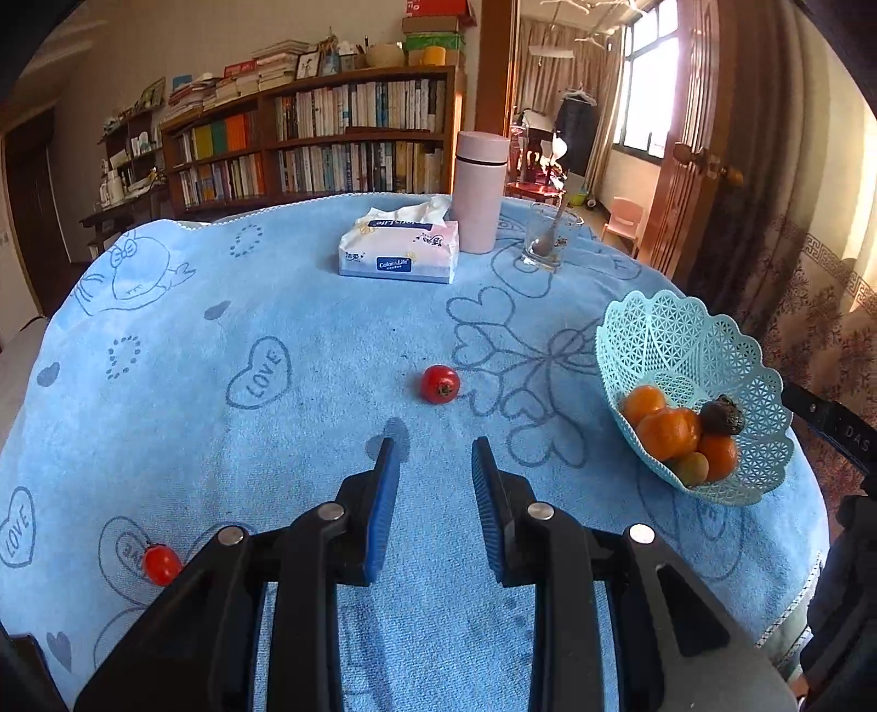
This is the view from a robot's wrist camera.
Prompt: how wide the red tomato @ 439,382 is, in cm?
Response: Looks like 2.8 cm.

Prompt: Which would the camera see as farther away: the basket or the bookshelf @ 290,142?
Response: The bookshelf is the farther one.

